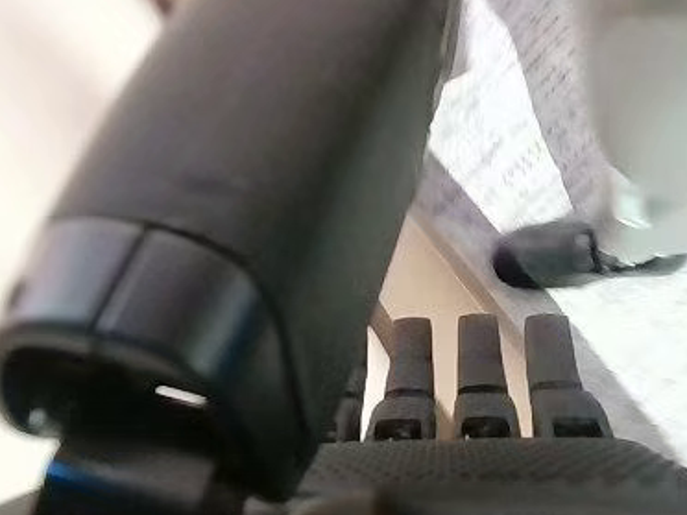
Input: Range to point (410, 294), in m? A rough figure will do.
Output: Maybe 0.50 m.
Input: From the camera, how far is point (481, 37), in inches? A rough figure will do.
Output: The camera is 25 in from point (481, 37).
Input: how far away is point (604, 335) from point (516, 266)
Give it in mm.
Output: Around 118 mm.
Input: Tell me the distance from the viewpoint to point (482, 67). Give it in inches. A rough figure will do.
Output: Around 25 in.
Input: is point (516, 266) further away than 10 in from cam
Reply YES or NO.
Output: YES.
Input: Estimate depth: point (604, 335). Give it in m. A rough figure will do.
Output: Depth: 0.56 m.
